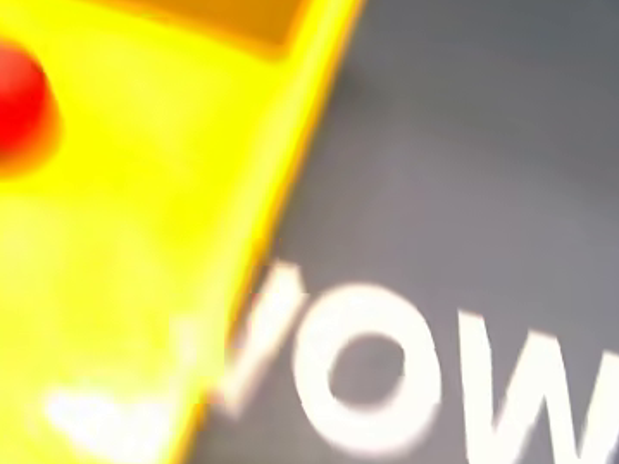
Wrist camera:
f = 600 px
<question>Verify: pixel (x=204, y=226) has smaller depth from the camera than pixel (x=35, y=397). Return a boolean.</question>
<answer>False</answer>
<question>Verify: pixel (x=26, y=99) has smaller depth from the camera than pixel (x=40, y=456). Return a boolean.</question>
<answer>False</answer>
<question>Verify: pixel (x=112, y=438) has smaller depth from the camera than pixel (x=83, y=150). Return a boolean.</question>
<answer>True</answer>
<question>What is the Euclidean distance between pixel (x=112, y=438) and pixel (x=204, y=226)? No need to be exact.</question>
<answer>Approx. 75 mm.</answer>
